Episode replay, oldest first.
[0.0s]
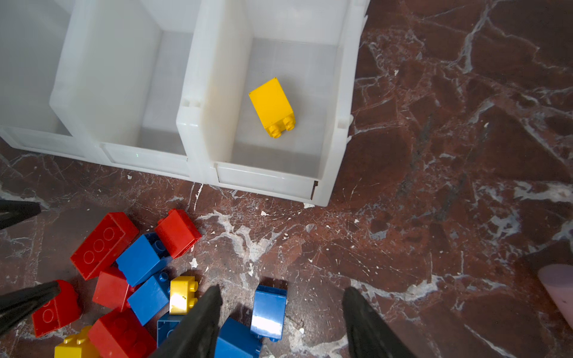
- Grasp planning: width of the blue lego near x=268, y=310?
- 3.1 cm
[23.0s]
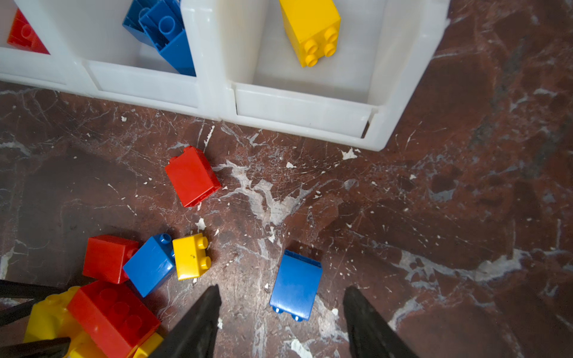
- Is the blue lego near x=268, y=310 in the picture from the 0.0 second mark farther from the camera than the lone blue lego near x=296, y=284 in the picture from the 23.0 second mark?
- Yes
